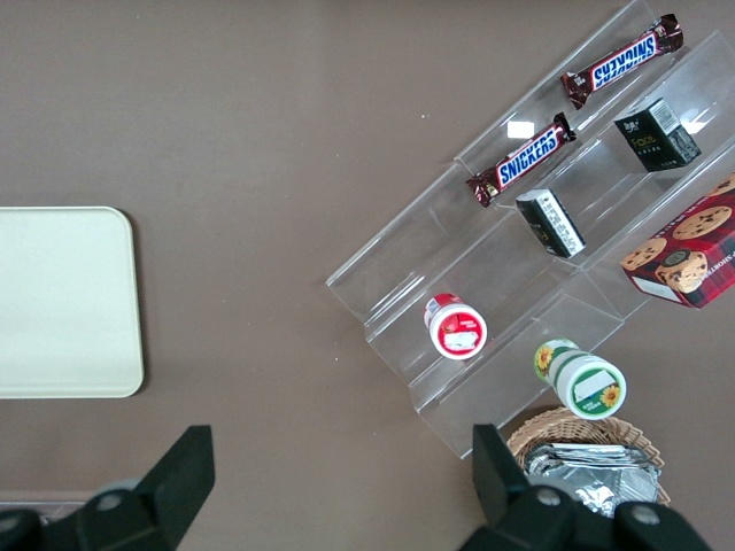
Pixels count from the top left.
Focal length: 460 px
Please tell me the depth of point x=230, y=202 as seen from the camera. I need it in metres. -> 0.583 metres.
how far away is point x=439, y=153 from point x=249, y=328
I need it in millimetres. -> 337 millimetres.
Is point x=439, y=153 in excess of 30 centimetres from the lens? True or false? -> True.
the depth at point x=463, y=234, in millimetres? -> 587 millimetres.
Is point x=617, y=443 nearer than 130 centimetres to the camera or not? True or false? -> True.
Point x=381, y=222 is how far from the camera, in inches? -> 23.1 inches.
